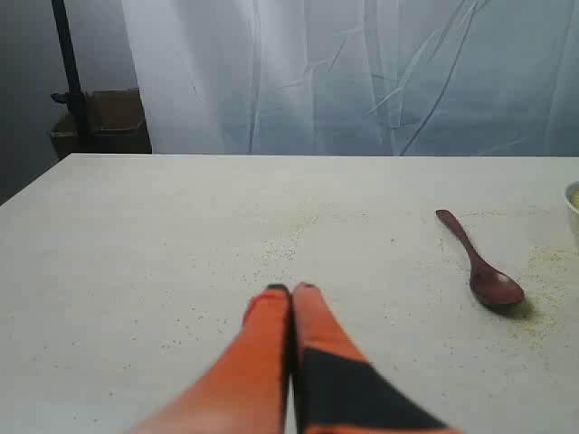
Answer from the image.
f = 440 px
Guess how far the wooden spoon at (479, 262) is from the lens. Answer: 434 mm
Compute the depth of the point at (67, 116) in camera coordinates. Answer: 816 mm
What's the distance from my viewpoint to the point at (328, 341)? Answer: 86 mm
